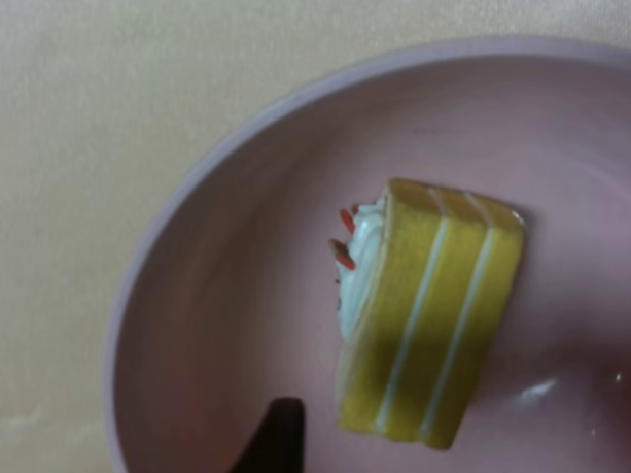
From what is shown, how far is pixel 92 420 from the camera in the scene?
22.6 centimetres

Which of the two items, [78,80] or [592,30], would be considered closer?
[592,30]

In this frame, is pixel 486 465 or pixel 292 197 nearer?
pixel 292 197

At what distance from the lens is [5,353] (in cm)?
22.0

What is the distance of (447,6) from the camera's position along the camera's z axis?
0.167m

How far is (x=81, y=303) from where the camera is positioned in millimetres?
210

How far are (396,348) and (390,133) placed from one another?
5.6cm

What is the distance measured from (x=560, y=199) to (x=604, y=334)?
0.042 meters

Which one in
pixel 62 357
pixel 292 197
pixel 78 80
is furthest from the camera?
pixel 62 357

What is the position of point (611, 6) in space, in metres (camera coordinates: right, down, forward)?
(0.077, -0.059, 0.163)

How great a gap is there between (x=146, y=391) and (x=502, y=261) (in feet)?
0.297

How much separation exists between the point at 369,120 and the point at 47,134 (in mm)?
106

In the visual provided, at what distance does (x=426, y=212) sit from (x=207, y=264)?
0.180ft

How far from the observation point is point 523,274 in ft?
0.593

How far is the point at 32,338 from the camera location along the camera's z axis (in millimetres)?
217

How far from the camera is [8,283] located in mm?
211

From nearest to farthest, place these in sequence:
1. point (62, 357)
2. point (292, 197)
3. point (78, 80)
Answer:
point (292, 197) < point (78, 80) < point (62, 357)

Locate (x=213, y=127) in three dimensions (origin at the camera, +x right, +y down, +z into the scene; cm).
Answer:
(-3.0, -3.2, 18.6)

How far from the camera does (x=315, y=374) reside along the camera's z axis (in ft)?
0.634

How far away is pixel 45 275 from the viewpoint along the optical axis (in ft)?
0.683

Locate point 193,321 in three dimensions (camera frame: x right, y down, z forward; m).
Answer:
(-0.030, 0.021, 0.155)

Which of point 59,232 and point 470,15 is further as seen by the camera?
point 59,232

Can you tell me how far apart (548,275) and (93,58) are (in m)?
0.145
